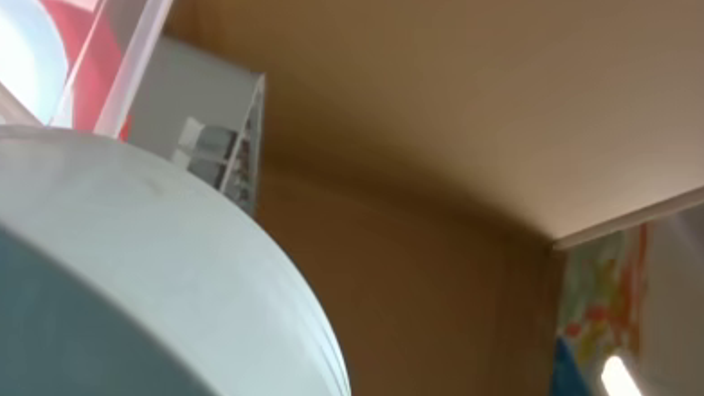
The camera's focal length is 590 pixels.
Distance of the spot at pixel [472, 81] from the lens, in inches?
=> I'd estimate 30 inches.
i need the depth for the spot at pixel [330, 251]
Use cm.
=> Maybe 118 centimetres.
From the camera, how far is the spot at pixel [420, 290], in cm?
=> The camera is 117 centimetres from the spot at pixel [420, 290].
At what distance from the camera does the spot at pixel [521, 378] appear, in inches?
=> About 45 inches.
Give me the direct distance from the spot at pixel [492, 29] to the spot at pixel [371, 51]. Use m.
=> They're about 0.16 metres apart.
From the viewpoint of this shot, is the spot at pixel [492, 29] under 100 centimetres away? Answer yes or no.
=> Yes.
